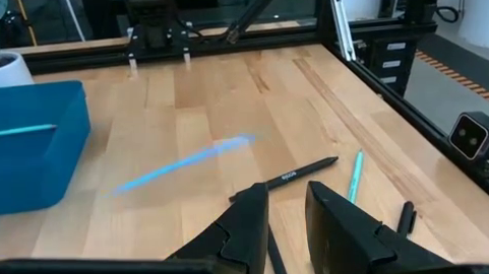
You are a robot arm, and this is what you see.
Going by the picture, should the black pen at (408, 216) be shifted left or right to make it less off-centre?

left

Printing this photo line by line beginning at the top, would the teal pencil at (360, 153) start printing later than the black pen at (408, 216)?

no

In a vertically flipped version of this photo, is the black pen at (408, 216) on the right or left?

right

